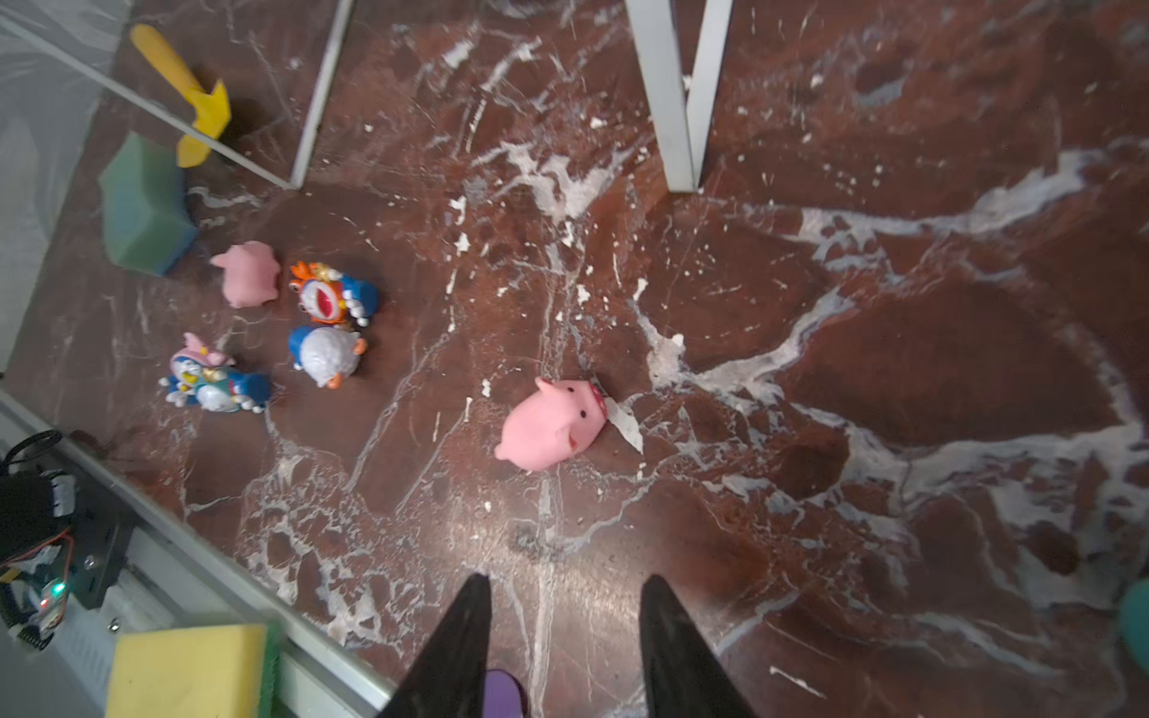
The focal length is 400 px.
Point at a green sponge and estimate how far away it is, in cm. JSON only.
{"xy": [149, 230], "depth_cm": 32.4}
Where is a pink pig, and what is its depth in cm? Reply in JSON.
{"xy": [556, 422], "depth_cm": 16.6}
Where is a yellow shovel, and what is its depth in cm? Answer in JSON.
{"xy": [213, 110], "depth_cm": 35.8}
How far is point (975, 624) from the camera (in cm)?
12.9
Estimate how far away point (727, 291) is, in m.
0.17
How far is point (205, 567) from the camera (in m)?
0.28
